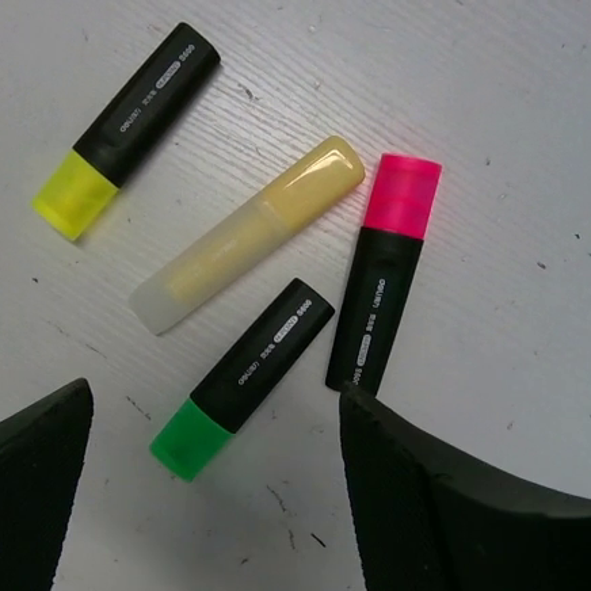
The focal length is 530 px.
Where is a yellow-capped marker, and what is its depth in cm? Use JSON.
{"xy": [125, 132], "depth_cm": 22.7}
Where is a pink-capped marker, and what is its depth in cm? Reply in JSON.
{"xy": [405, 182], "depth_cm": 22.0}
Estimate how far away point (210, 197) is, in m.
0.242
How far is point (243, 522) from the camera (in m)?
0.258
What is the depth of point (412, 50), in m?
0.228
